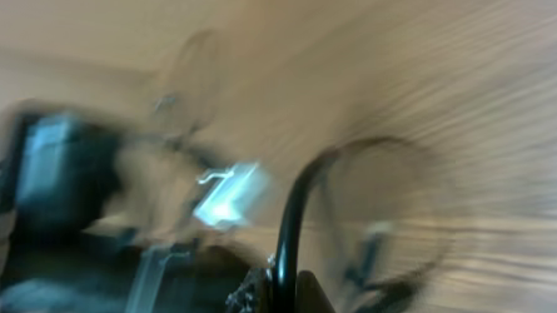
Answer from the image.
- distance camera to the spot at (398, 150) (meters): 0.364
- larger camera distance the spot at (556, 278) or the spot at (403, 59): spot at (403, 59)
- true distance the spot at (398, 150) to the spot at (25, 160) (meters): 0.284
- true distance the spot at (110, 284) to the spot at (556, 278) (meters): 0.280
